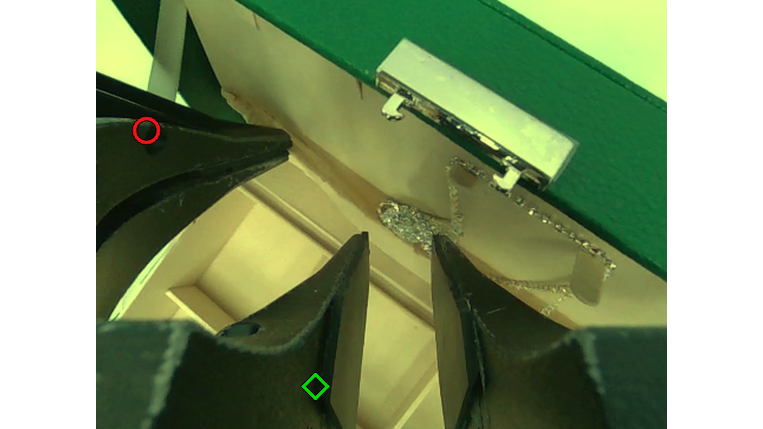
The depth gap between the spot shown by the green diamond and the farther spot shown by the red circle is 59 mm.
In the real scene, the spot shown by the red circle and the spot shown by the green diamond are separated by 92 mm, point to point.
